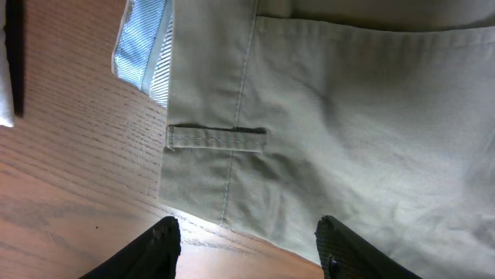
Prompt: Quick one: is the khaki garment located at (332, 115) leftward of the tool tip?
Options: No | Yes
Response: No

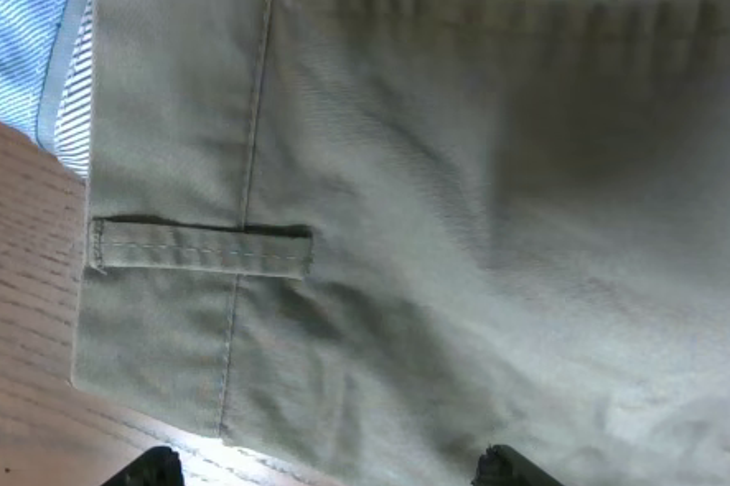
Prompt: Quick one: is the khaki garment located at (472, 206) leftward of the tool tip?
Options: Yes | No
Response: No

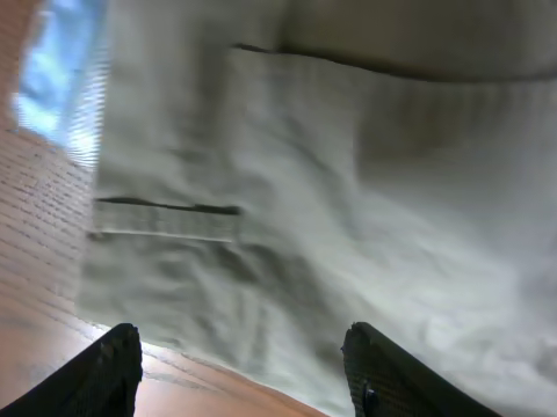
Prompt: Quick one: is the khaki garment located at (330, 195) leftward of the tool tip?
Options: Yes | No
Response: No

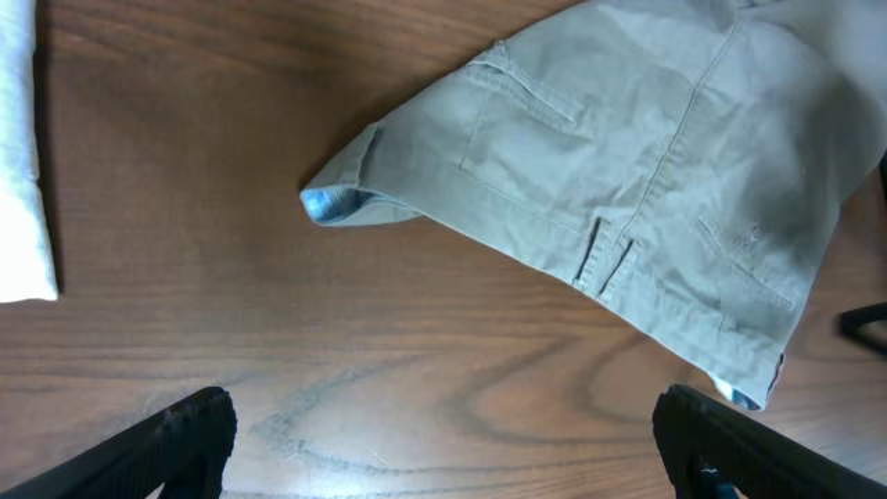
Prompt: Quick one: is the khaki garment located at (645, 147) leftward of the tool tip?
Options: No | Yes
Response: No

